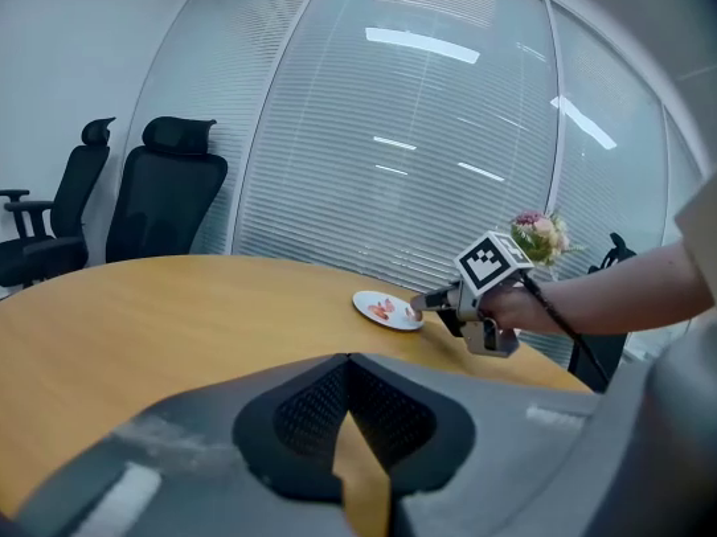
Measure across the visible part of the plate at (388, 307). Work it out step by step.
Actual span ≈ 15.3 cm
Edge pixels: (352, 297), (423, 324)
Apparent span = √((423 - 352)² + (324 - 297)²) = 76 px
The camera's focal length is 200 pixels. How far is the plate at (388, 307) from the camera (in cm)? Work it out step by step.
Depth = focal length × actual span / apparent span = 200 × 15.3 / 76 = 40.3 cm
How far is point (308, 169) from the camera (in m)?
0.644
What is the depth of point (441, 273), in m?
0.614
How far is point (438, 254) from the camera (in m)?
0.607
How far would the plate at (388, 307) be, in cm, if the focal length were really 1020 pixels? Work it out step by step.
Depth = focal length × actual span / apparent span = 1020 × 15.3 / 76 = 205.3 cm
